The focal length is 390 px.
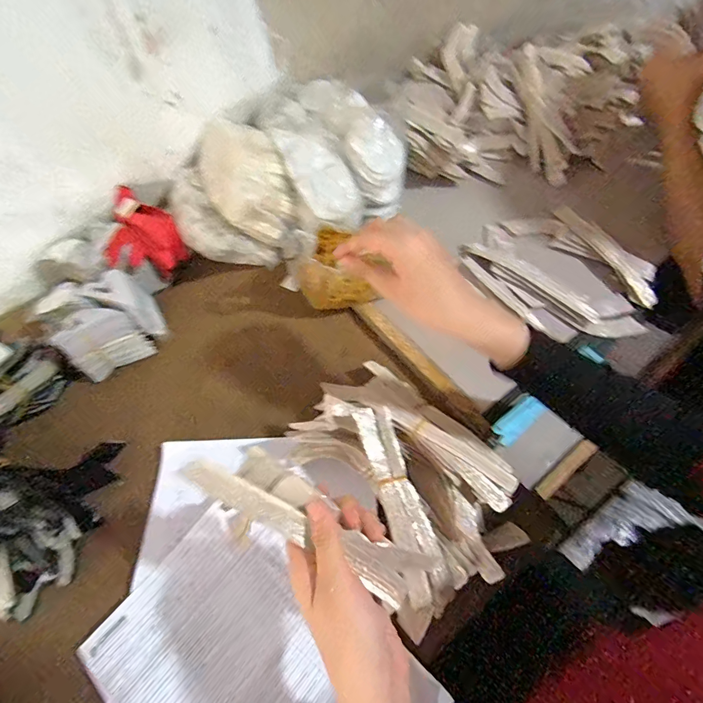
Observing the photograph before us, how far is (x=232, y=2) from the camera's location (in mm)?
519

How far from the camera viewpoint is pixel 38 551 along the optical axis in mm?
399

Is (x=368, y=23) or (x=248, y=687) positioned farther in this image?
(x=368, y=23)

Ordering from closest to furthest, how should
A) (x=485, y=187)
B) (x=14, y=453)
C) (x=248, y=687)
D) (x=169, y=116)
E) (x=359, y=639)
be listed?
(x=359, y=639) → (x=248, y=687) → (x=14, y=453) → (x=169, y=116) → (x=485, y=187)

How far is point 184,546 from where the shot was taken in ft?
1.355

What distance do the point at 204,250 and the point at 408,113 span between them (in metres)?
0.396

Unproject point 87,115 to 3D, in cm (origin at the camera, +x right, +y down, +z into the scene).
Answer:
(-33.8, -30.2, 50.4)

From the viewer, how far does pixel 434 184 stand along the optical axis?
0.631 m

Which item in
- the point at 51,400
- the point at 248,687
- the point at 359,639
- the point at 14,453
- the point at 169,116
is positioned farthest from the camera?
the point at 169,116

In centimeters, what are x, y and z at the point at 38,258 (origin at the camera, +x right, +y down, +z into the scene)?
(-44.2, -13.1, 55.8)

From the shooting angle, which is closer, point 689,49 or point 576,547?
point 689,49

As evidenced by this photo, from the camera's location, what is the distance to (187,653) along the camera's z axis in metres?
0.369

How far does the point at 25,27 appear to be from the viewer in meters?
0.426

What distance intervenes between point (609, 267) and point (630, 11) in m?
0.543

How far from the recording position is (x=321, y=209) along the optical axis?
53.3 cm

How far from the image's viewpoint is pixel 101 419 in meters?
0.484

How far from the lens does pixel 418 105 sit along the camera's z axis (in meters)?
0.644

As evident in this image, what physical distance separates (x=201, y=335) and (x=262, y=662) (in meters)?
0.391

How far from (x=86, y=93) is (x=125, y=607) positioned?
1.938 ft

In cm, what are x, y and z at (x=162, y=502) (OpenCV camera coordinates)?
(-20.8, 16.6, 43.3)

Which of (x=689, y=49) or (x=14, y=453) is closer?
(x=14, y=453)

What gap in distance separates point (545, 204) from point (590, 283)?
0.156 meters

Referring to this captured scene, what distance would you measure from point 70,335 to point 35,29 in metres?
0.336
